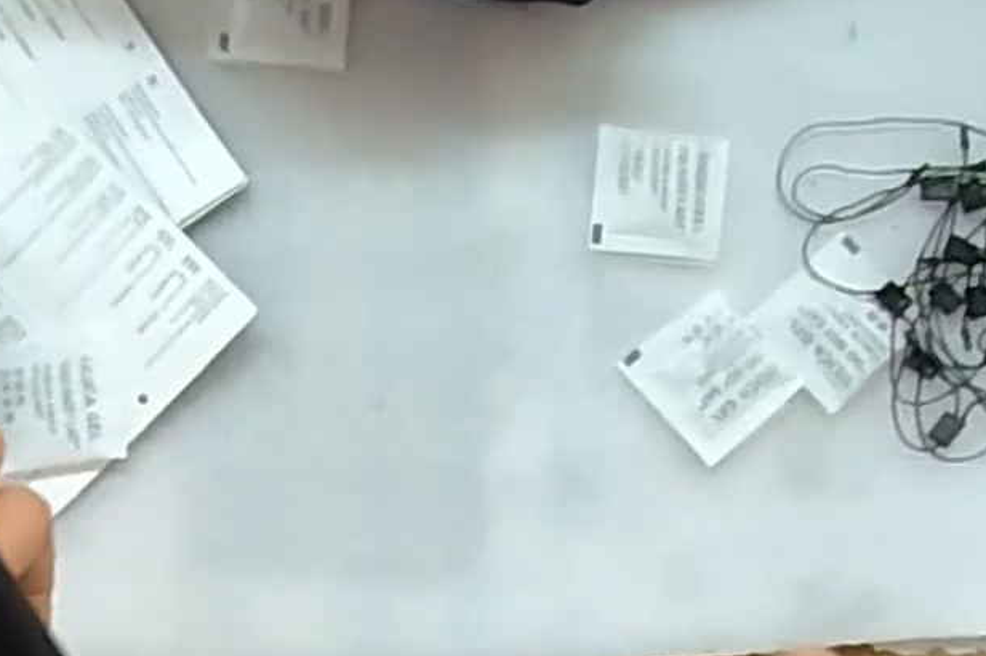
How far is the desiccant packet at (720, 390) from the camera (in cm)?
34.6
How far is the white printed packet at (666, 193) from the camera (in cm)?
35.2
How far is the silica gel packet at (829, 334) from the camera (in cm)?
34.8
